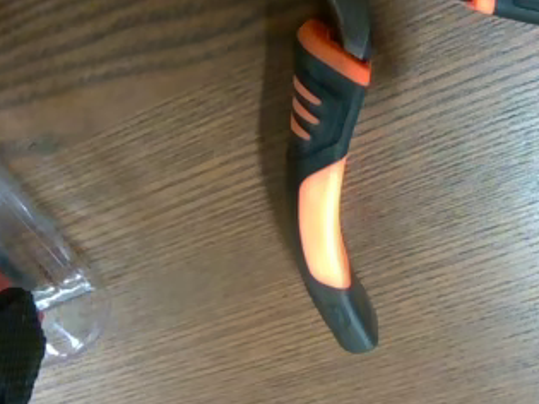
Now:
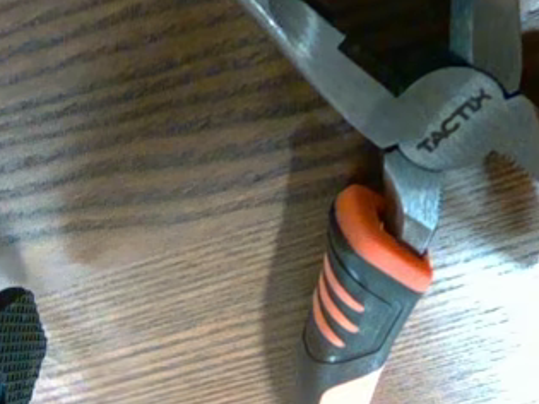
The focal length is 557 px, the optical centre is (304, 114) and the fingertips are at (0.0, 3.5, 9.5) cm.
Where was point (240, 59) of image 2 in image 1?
out of view
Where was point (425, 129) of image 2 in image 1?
out of view
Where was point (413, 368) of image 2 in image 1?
[386, 195]
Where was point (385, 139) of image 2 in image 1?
out of view
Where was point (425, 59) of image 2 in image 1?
out of view
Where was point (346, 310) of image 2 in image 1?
[309, 106]
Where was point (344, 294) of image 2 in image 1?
[307, 94]
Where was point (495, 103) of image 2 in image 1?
out of view
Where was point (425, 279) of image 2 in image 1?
[362, 72]
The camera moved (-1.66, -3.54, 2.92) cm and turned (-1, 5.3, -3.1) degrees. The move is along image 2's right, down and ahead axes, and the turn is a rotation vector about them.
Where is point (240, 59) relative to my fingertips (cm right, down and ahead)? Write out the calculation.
In image 1: out of view, so can't triangulate
Depth by eye ≈ 8.6 cm
Right of the camera = (x - centre x) · depth / focal length = (240 - 304) · 8.6 / 557 = -1.0 cm
Down from the camera = (y - centre y) · depth / focal length = (59 - 114) · 8.6 / 557 = -0.8 cm
From the fingertips = (right, down, depth) - fingertips = (-1.0, -0.8, 8.6) - (0.0, 3.5, 9.5) = (-1.0, -4.3, -0.9) cm
Would the fingertips close on that exact spot? no
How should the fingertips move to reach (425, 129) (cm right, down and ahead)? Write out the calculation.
In image 1: out of view, so can't triangulate
Depth by eye ≈ 7.7 cm
Right of the camera = (x - centre x) · depth / focal length = (425 - 304) · 7.7 / 557 = 1.7 cm
Down from the camera = (y - centre y) · depth / focal length = (129 - 114) · 7.7 / 557 = 0.2 cm
From the fingertips = (right, down, depth) - fingertips = (1.7, 0.2, 7.7) - (0.0, 3.5, 9.5) = (1.7, -3.3, -1.8) cm
Would the fingertips close on that exact spot? no
